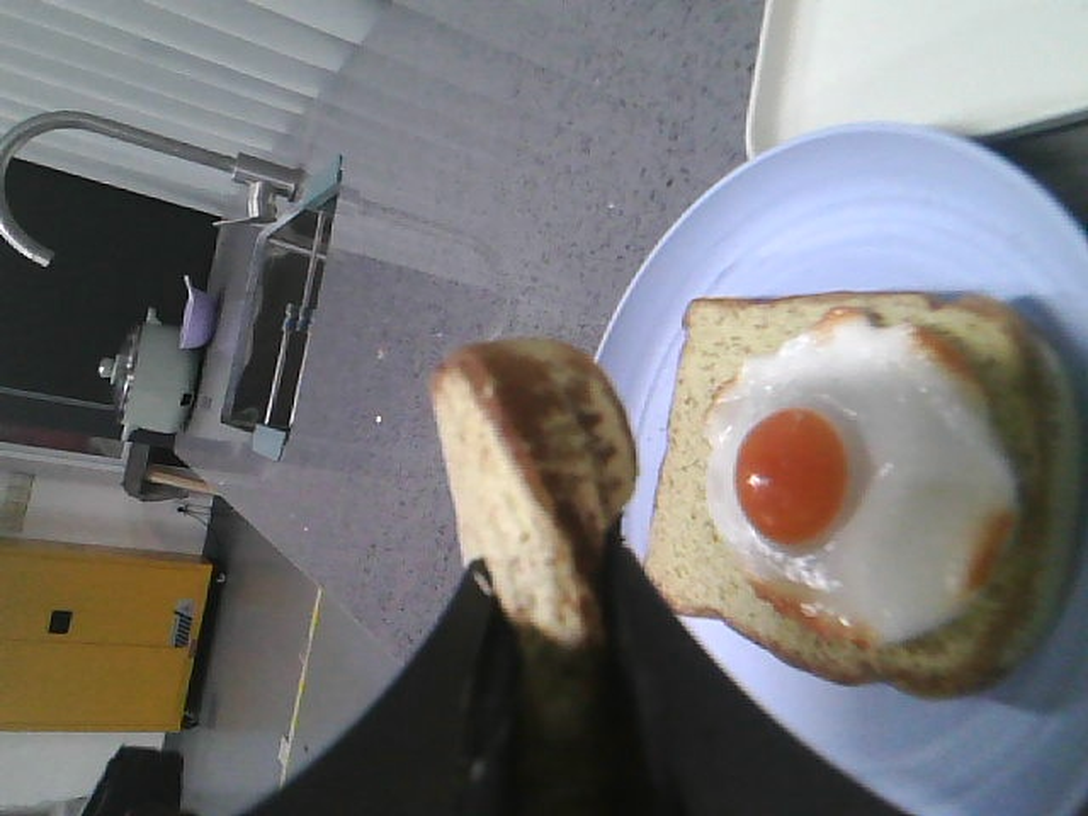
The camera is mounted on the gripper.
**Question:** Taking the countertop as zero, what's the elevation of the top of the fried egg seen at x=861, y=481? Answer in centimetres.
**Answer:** 3.9 cm

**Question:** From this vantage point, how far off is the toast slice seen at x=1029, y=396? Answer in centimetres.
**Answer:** 19.7 cm

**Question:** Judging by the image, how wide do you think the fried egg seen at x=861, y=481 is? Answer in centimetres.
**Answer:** 8.1 cm

